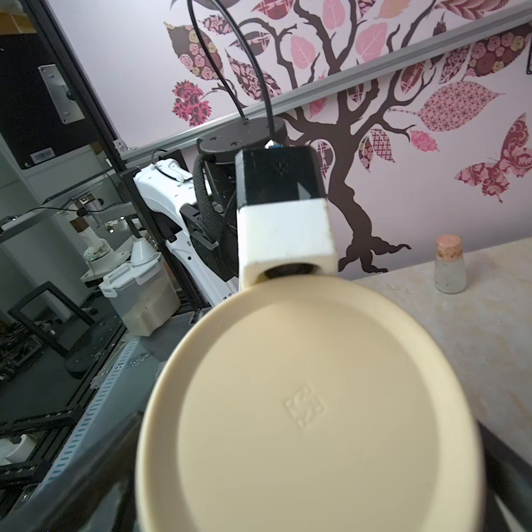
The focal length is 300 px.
What do the fingertips have to move, sideways, up/down and forward/back, to reach the lid at (308, 425)? Right 0.2 cm, up 2.4 cm, back 1.7 cm
